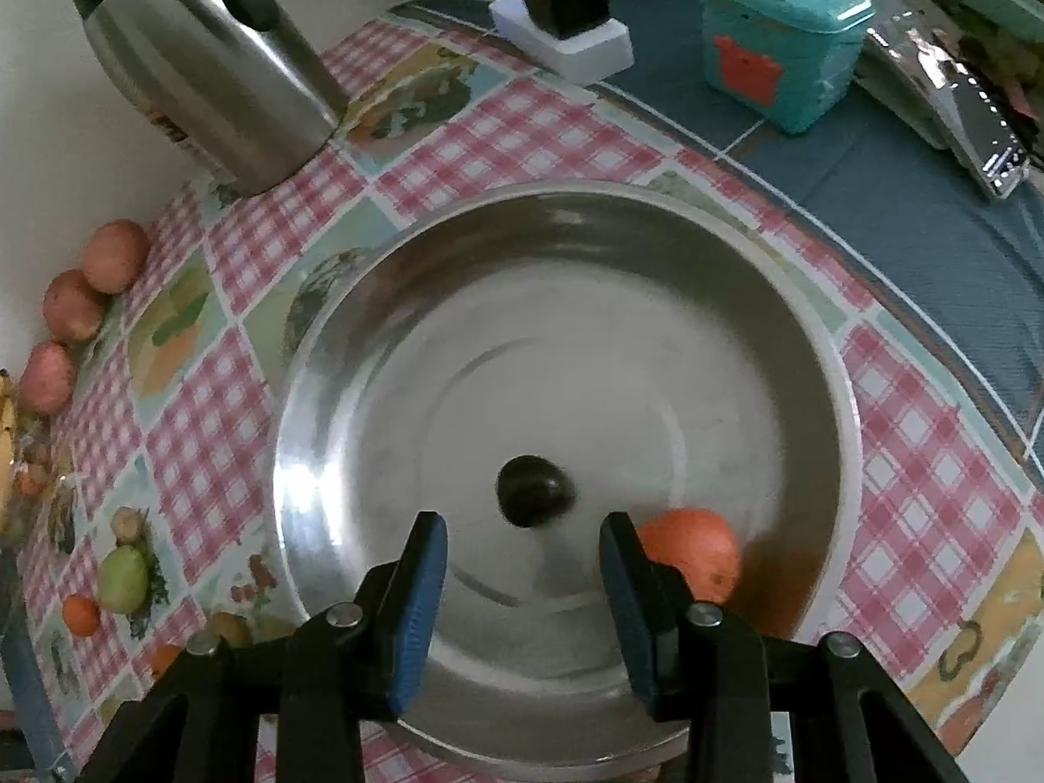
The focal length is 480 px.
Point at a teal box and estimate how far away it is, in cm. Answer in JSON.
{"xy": [783, 37], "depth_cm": 14.5}
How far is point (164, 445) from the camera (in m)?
0.261
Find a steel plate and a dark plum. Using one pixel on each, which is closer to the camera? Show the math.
Steel plate: at (795, 350), depth ≈ 14.9 cm
Dark plum: at (531, 490), depth ≈ 16.9 cm
Compare the depths: 14.9 < 16.9
Answer: steel plate
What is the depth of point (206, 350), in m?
0.268
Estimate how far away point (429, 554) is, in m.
0.101
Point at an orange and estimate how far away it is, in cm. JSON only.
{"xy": [693, 554], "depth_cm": 13.5}
